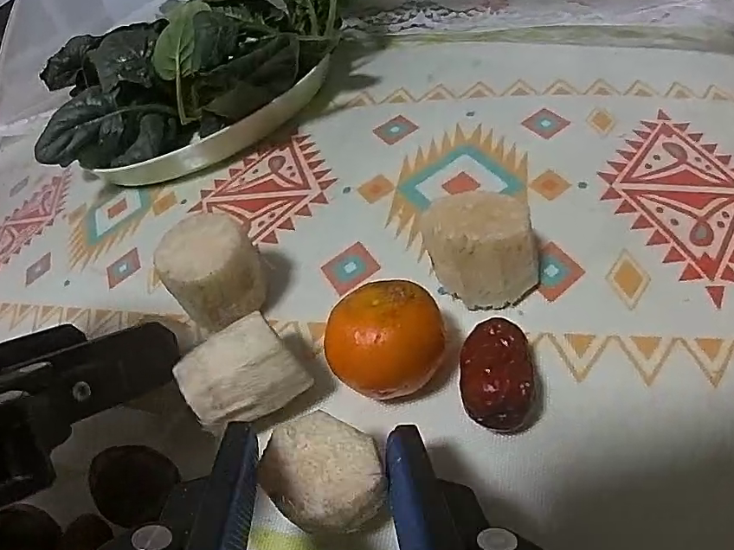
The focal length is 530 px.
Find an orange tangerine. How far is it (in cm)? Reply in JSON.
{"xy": [383, 340], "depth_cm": 13.5}
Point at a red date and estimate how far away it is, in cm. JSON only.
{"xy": [498, 374], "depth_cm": 12.7}
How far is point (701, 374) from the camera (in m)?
0.122
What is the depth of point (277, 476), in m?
0.120
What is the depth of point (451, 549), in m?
0.073
